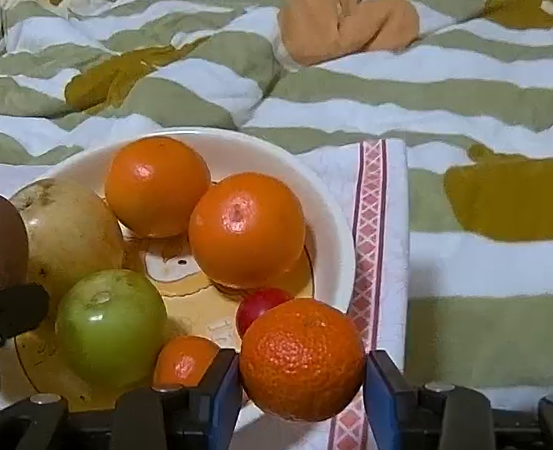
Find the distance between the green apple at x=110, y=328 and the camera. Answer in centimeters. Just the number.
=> 22.1
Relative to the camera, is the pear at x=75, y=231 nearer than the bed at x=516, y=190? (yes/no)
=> Yes
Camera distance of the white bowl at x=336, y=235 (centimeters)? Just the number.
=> 26.8
